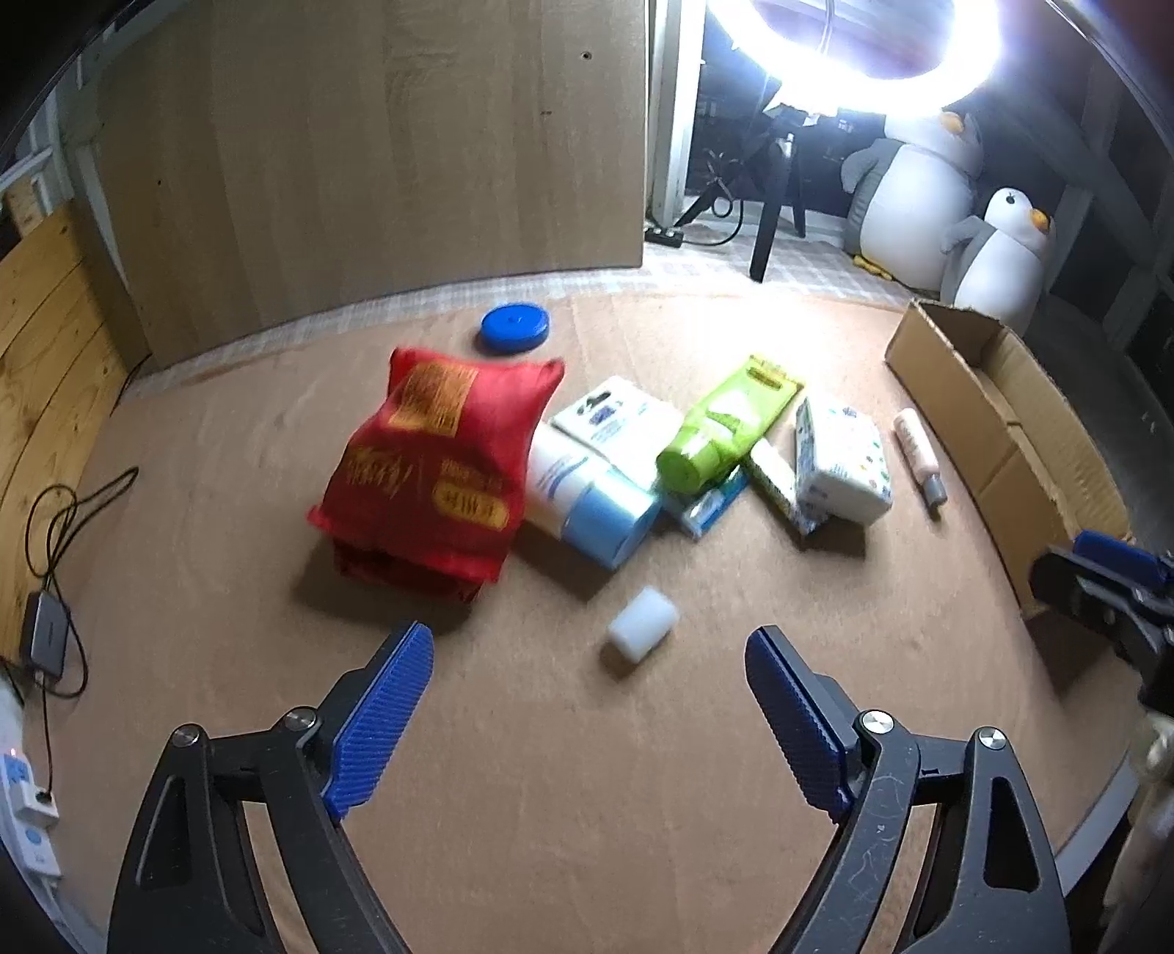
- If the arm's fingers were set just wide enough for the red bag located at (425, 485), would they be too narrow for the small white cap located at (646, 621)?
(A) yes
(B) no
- (B)
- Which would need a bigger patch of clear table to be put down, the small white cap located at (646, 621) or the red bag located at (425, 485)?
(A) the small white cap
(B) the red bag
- (B)
